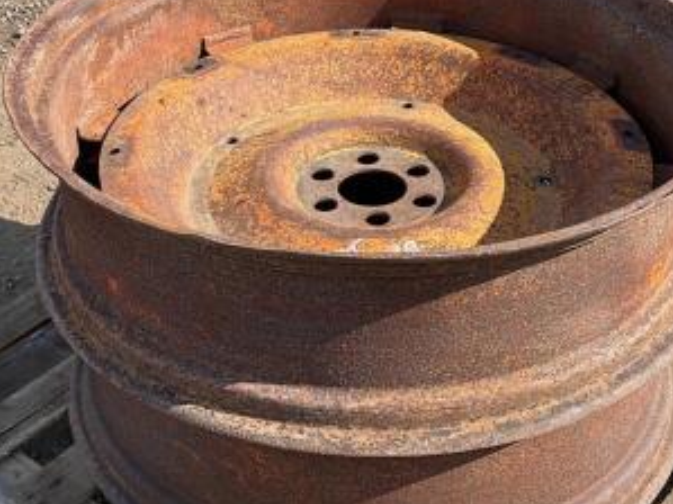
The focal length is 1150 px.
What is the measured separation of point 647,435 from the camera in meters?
3.21

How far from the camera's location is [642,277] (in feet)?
8.89

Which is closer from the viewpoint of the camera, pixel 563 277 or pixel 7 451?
pixel 563 277

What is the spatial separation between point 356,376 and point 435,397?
182 millimetres

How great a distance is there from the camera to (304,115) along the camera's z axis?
3491 mm

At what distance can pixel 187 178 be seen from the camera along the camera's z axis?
10.6 feet

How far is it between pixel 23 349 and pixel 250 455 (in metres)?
1.45

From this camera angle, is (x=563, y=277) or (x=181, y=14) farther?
(x=181, y=14)

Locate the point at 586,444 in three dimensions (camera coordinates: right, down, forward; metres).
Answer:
(0.63, 0.49, 2.94)

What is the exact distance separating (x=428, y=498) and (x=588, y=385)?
48cm

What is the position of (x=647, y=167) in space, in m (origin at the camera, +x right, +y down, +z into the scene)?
(0.83, -0.23, 3.09)

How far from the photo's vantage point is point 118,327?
9.04 feet

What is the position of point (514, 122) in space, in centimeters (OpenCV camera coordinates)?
(53, -39, 345)

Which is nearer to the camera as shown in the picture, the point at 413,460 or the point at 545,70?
the point at 413,460

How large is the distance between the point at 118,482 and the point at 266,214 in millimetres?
867

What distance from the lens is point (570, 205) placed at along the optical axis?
3.11 metres

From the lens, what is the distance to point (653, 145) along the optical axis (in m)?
3.36

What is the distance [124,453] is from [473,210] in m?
1.17

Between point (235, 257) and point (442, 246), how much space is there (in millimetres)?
682

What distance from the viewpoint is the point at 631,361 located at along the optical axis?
2739mm

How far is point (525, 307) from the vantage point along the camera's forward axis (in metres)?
2.51
